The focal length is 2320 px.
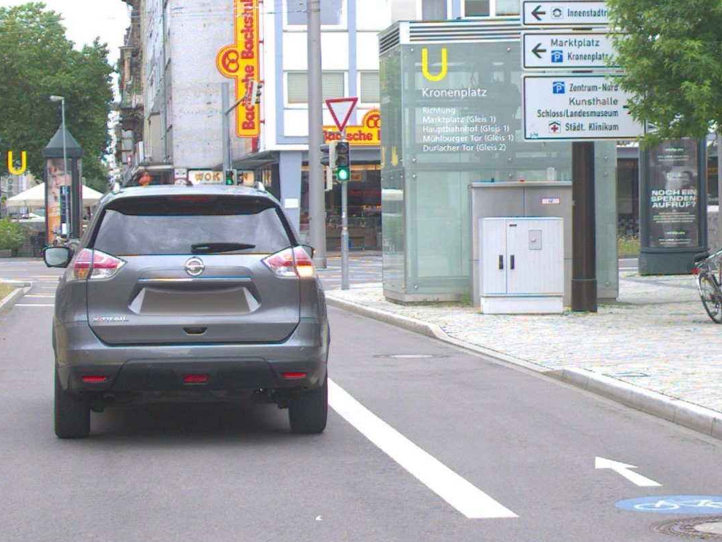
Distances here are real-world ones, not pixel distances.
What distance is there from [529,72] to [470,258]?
9.92 ft

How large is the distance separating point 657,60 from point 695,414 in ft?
45.3

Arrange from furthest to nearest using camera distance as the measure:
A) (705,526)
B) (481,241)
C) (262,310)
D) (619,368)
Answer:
(481,241) > (619,368) > (262,310) > (705,526)

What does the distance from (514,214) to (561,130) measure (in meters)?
2.45

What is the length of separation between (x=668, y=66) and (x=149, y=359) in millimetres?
16054

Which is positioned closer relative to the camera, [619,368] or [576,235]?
[619,368]

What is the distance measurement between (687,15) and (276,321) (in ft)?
50.5

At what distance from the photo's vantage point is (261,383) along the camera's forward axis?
14.4 m

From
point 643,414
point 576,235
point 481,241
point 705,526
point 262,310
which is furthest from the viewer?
point 481,241

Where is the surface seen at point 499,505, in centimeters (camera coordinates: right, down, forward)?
(73, 122, 1222)

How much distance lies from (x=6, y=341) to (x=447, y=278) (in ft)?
31.7

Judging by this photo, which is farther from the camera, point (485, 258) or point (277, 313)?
point (485, 258)

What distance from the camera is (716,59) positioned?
28322 mm

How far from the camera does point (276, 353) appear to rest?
47.3 ft

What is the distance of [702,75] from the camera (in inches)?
1147

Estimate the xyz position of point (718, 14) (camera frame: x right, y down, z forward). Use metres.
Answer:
(4.39, -3.13, 28.45)

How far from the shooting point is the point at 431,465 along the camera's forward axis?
1430 cm

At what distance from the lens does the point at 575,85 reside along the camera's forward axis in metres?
32.9

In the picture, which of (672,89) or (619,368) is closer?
(619,368)

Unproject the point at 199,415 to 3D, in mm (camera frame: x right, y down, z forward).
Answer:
(-1020, 904, 14697)

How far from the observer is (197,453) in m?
15.0

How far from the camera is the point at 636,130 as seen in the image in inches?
1296

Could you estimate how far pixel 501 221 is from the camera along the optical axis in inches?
1377
